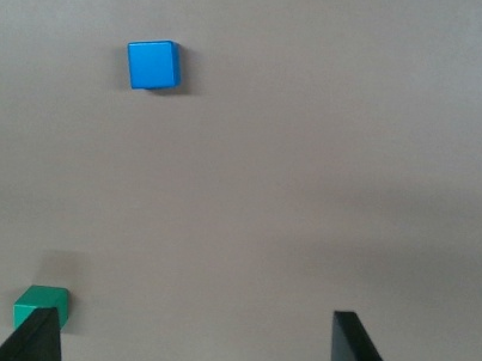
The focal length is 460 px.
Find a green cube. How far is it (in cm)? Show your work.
Position in the image: (41, 295)
Opposite edges: (14, 306), (67, 306)
Apparent size = 67 − 14 = 53 px
Real size ≈ 6.5 cm
Depth = focal length × real size / apparent size = 460 × 6.5 / 53 = 56.4 cm
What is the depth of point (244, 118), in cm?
55.9
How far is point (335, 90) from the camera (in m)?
0.55
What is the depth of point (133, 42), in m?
0.55
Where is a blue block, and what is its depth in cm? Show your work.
Position in the image: (154, 67)
Opposite edges: (130, 66), (179, 63)
Apparent size = √((179 − 130)² + (66 − 63)²) = 49 px
Real size ≈ 5.3 cm
Depth = focal length × real size / apparent size = 460 × 5.3 / 49 = 49.8 cm
